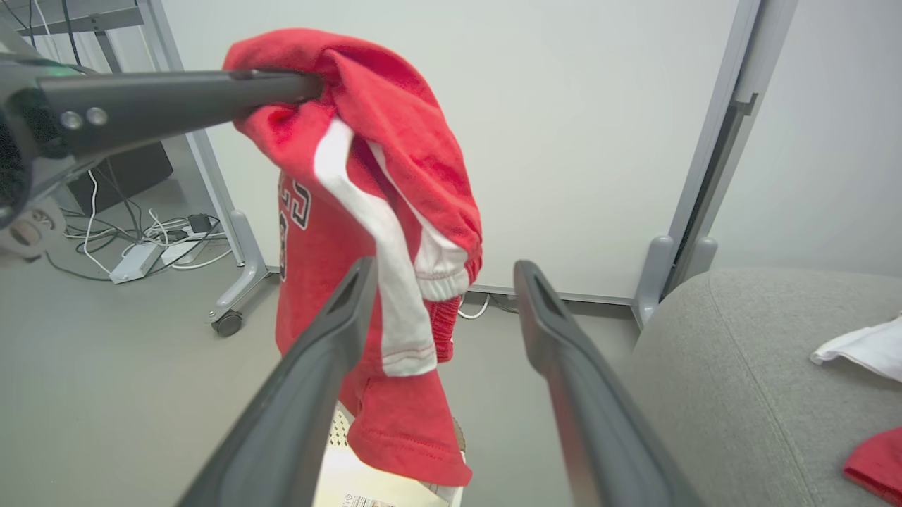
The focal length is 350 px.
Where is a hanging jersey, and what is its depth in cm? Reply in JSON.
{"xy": [394, 175], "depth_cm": 11.9}
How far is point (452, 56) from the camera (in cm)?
56.1
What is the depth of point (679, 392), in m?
0.349
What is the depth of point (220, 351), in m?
0.774
